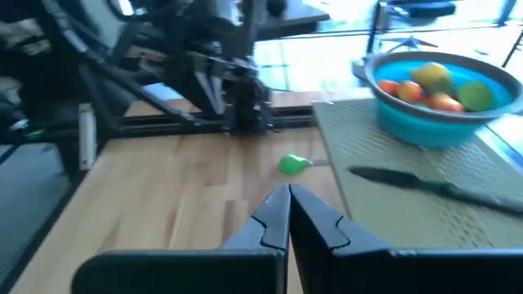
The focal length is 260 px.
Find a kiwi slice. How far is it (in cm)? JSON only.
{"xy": [475, 93], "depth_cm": 37.7}
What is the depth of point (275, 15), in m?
0.965
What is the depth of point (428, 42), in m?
3.053
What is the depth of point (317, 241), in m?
0.065
